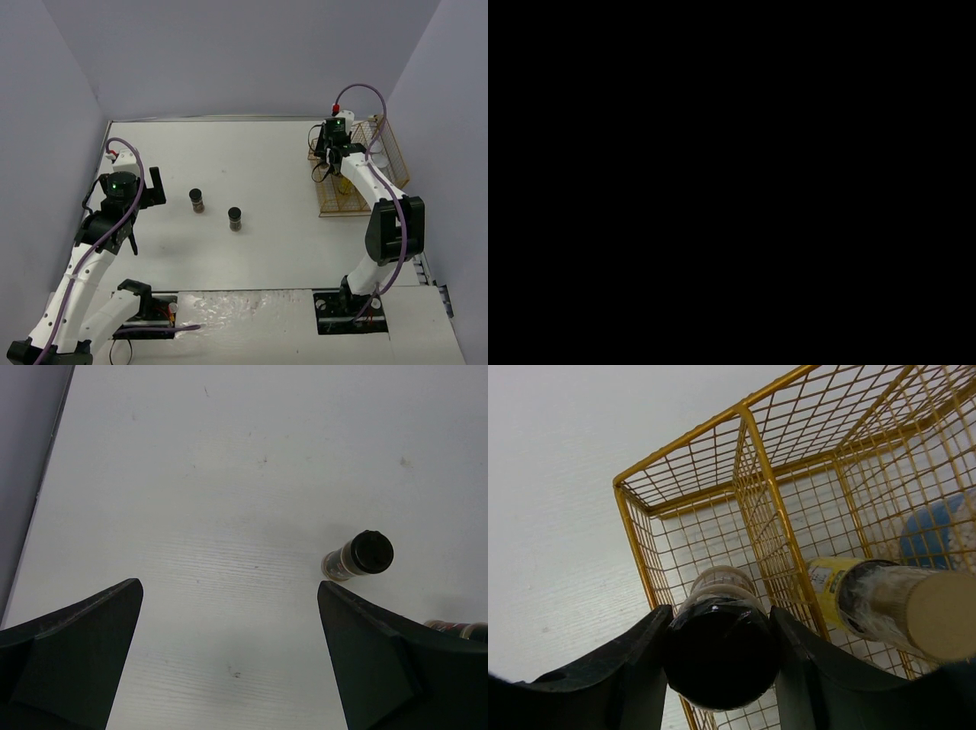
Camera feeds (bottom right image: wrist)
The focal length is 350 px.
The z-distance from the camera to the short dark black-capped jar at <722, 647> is 114 mm.
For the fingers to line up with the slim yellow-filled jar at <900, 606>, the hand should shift 56 mm to the right.
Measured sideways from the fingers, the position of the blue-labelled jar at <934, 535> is 109 mm to the right.
